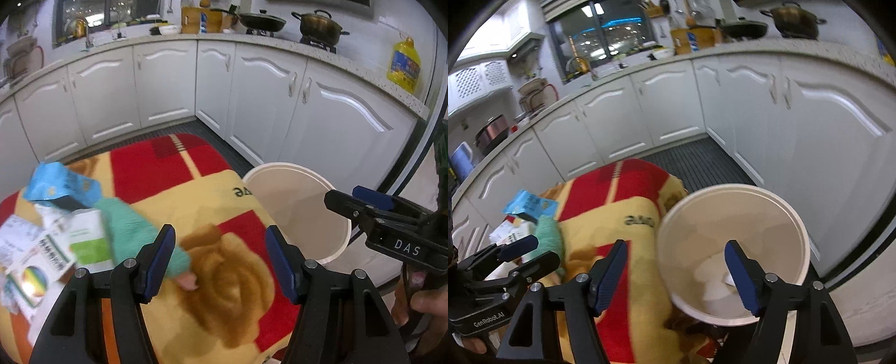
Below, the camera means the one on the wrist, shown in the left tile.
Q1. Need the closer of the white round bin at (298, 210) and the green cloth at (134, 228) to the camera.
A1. the green cloth

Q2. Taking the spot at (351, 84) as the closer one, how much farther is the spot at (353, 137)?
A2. roughly 3.0 in

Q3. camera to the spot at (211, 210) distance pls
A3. roughly 9.1 in

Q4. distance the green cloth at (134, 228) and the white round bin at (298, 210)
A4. roughly 17.9 in

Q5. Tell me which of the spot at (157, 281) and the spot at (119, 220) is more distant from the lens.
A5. the spot at (119, 220)

